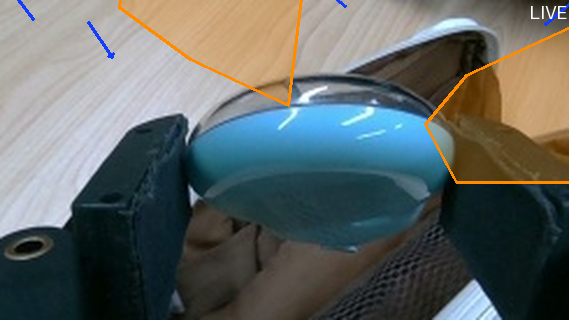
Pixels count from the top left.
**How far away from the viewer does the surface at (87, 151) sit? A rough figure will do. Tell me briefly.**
11in from the camera.

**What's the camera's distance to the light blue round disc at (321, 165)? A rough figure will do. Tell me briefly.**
Roughly 3in.

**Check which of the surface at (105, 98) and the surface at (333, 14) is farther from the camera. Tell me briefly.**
The surface at (333, 14), by depth.

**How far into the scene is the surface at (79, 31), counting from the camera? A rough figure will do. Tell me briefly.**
Depth: 13in.

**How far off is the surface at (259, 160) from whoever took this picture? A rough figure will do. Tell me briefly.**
Its depth is about 4in.

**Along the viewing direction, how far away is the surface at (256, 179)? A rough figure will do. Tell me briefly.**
4in.

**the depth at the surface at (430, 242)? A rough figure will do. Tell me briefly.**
I'd estimate 9in.

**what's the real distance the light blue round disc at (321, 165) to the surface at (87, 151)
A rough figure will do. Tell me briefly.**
approx 9in

